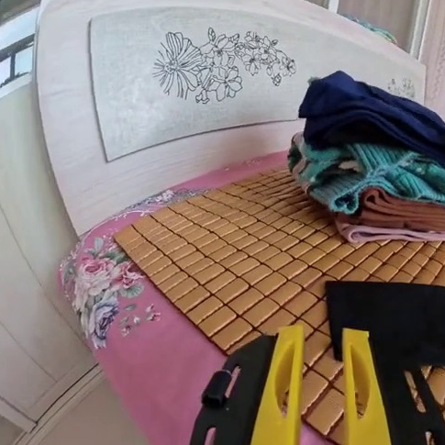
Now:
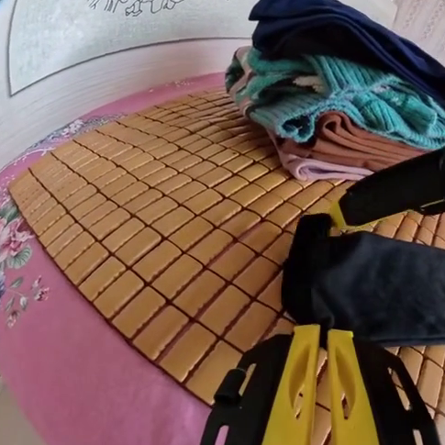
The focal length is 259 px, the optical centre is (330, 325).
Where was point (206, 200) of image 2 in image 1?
[281, 260]
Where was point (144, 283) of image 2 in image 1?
[236, 315]
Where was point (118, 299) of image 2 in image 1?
[217, 324]
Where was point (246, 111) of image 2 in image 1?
[306, 189]
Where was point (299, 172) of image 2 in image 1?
[351, 237]
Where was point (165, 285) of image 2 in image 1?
[252, 317]
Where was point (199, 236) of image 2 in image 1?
[277, 286]
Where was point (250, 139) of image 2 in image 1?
[311, 212]
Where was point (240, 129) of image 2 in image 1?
[303, 204]
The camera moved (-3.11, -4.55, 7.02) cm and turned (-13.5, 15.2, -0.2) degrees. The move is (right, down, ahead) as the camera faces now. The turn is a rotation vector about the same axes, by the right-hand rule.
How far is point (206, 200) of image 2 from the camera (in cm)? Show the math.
Same point in image 1: (281, 260)
Lens distortion: too large to triangulate
Depth ≈ 26.7 cm
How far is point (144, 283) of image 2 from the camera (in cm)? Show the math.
Same point in image 1: (236, 315)
Lens distortion: too large to triangulate
Depth ≈ 19.9 cm
